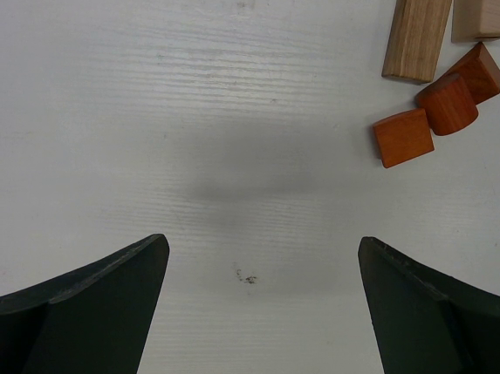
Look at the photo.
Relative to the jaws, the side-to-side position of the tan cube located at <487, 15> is 0.128 m to the right.
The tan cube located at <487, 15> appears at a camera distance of 0.197 m.
